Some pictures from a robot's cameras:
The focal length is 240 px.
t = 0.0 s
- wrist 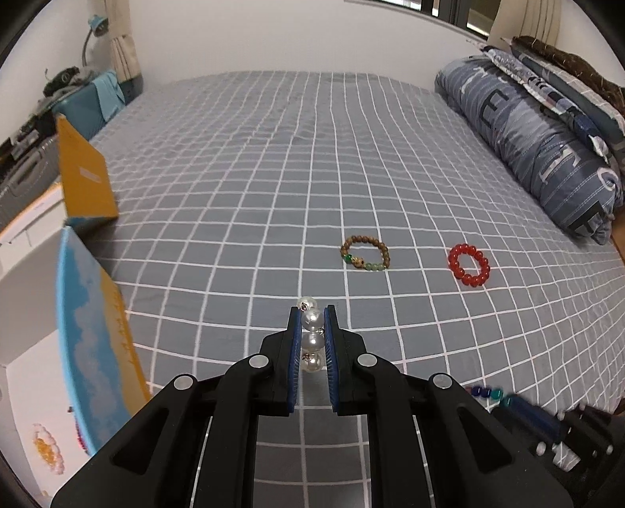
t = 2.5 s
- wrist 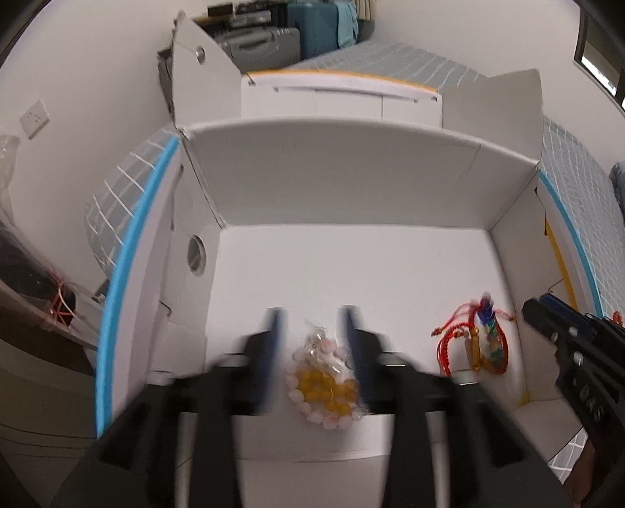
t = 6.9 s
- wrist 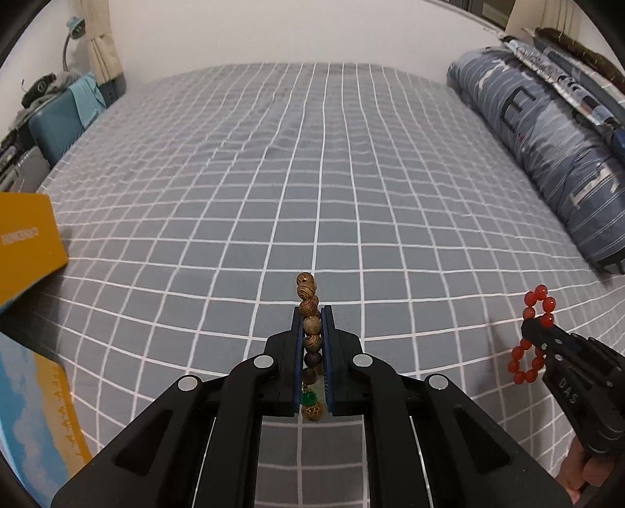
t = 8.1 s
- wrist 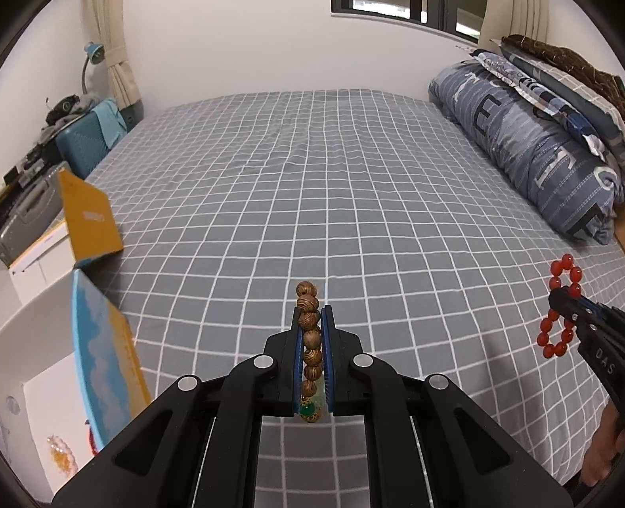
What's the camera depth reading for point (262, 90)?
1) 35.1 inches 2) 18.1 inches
1
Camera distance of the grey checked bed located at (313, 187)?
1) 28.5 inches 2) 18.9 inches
2
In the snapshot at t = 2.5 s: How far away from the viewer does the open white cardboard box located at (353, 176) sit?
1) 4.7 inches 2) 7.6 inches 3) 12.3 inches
2
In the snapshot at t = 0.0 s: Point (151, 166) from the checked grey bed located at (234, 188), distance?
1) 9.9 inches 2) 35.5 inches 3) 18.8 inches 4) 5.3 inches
1
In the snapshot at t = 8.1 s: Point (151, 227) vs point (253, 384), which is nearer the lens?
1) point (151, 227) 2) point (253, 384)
2
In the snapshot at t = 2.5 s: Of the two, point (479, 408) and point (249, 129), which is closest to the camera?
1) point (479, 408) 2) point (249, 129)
1
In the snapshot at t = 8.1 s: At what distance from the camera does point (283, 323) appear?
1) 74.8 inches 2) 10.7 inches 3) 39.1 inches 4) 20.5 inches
2
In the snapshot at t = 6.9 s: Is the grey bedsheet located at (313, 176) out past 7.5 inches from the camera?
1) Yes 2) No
1
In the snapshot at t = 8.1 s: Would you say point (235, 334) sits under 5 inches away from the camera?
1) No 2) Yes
1
